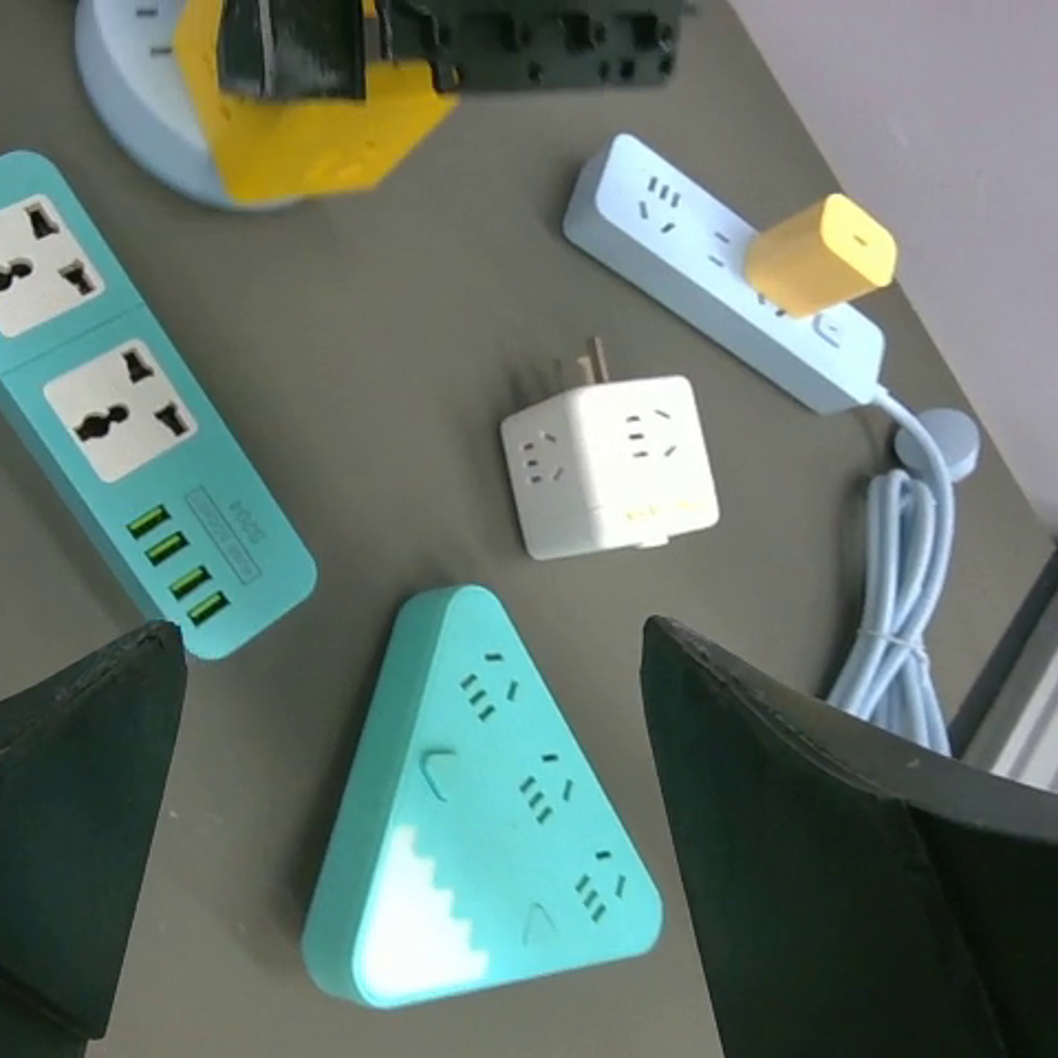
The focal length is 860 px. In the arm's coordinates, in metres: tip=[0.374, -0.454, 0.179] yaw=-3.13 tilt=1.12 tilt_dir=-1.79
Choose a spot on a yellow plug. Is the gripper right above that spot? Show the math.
Yellow plug: pixel (821, 258)
Spot straight below the gripper: (213, 671)
Gap right in the picture ≈ 0.226 m
Gap up in the picture ≈ 0.168 m
Picture right, in the arm's axes = (cos(yaw), sin(yaw)) = (cos(-3.13), sin(-3.13)) = (-1.000, -0.012)
Picture up, in the arm's axes = (-sin(yaw), cos(yaw)) = (0.012, -1.000)
Move = gap right · picture right + gap up · picture up = 0.226 · (-1.000, -0.012) + 0.168 · (0.012, -1.000) = (-0.224, -0.171) m
Goal = tip + move = (0.374, -0.454) + (-0.224, -0.171) = (0.150, -0.625) m
Length of the move = √((-0.224)² + (-0.171)²) = 0.282 m
Lined up (within 0.02 m)? 0.282 ≥ 0.02, so no
